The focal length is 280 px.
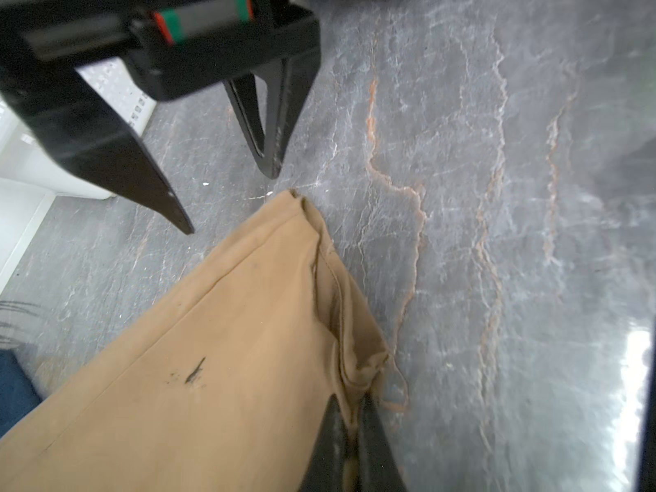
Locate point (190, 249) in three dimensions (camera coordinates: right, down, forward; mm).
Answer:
(-115, 3, 243)

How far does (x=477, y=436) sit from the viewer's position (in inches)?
4.35

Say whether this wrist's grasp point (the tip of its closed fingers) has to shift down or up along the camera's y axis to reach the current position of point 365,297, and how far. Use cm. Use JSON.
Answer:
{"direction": "up", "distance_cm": 2.4}

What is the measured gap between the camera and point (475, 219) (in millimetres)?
137

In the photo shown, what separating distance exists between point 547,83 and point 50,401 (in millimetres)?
409

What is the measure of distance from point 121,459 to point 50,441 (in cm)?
8.6

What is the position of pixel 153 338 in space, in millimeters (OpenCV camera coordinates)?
(-122, 61, 205)

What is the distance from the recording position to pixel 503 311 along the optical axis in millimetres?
119

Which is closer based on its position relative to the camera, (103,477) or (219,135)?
(103,477)

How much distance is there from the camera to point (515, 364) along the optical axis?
111mm

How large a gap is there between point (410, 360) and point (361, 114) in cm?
15.6

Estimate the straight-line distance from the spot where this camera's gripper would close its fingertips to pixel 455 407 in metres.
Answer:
0.056

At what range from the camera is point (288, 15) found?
0.099 metres

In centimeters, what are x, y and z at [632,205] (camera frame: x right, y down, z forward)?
(13.0, -1.6, 10.7)

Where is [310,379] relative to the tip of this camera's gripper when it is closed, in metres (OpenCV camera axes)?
(-0.016, 0.011, 0.042)

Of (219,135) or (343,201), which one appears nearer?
(343,201)

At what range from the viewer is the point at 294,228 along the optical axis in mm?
187

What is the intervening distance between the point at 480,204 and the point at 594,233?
0.048m

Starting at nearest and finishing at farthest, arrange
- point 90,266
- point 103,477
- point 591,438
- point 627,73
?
1. point 591,438
2. point 627,73
3. point 103,477
4. point 90,266

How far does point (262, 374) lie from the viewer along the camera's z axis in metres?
0.152

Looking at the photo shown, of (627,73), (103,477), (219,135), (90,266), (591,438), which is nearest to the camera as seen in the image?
(591,438)

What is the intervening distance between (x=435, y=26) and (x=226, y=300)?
0.746ft

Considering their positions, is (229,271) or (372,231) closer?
(372,231)

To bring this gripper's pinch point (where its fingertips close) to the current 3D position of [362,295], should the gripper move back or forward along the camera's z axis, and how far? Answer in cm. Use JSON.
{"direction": "forward", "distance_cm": 5.7}

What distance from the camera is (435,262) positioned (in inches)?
5.54

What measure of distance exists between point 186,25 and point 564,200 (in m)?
0.158

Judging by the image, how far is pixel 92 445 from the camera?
0.196 m
